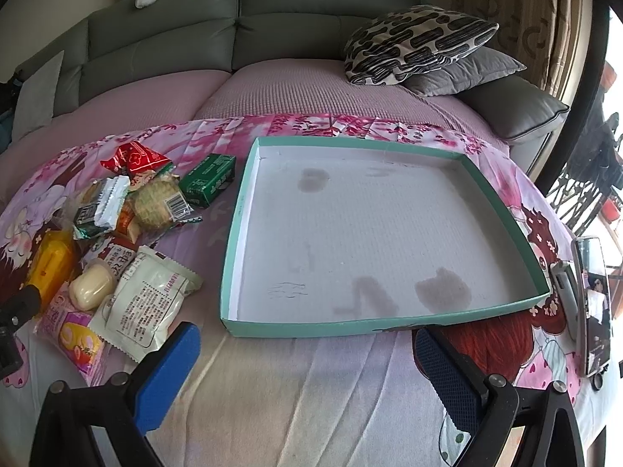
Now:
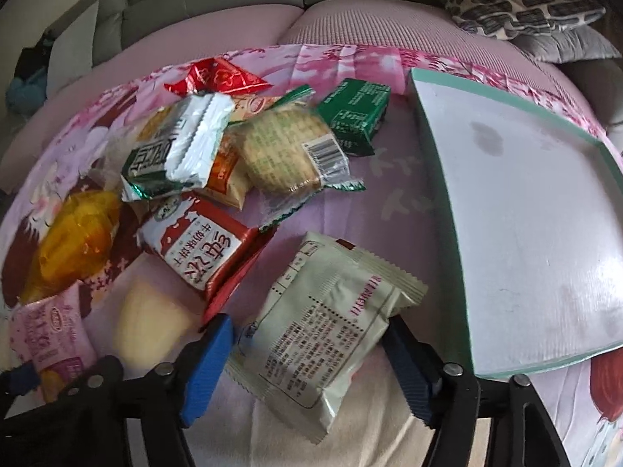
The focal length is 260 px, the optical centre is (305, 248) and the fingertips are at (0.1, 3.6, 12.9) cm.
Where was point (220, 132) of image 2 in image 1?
[122, 199]
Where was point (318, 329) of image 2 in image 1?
[148, 299]
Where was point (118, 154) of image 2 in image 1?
[71, 210]
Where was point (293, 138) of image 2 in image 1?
[159, 197]
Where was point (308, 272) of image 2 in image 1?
[142, 269]
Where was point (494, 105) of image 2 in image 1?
[337, 150]
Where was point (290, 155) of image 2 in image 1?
[157, 207]
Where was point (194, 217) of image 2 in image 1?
[112, 246]
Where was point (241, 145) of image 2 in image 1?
[133, 205]
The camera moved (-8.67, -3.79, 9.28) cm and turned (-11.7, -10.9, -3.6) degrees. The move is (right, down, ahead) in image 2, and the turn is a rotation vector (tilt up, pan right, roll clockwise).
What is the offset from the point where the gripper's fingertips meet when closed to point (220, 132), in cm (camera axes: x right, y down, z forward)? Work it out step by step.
Same point in image 1: (122, 199)
Lens distortion: too large to triangulate
Depth ≈ 11.9 cm
Right of the camera ≈ -4.4 cm
Down from the camera ≈ -6.0 cm
From the fingertips = (right, down, depth) − fingertips = (-4.4, -6.0, 11.9) − (0.1, 3.6, 12.9) = (-4.5, -9.6, -1.0) cm
Would closing now pinch that exact spot? no
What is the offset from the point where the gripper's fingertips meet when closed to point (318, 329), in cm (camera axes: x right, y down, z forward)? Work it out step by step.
Same point in image 1: (148, 299)
Lens distortion: too large to triangulate
Depth ≈ 10.0 cm
Right of the camera = (x − centre x) × depth / focal length = (318 − 305) × 10.0 / 260 = 0.5 cm
Down from the camera = (y − centre y) × depth / focal length = (329 − 248) × 10.0 / 260 = 3.1 cm
From the fingertips = (right, down, depth) − fingertips = (0.5, 3.1, 10.0) − (0.1, 3.6, 12.9) = (0.4, -0.5, -2.9) cm
Would closing now pinch that exact spot? maybe
